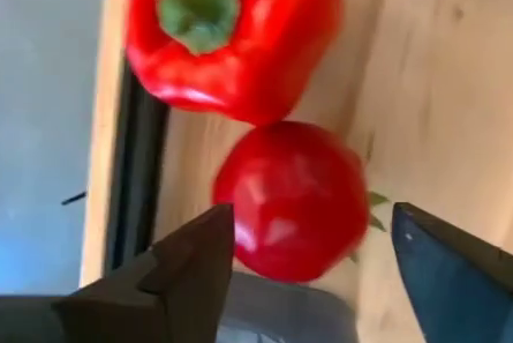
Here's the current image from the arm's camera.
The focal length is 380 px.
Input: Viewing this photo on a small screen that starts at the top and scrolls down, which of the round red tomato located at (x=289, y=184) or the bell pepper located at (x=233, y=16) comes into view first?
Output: the bell pepper
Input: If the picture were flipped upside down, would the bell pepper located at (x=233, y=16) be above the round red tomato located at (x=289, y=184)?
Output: no
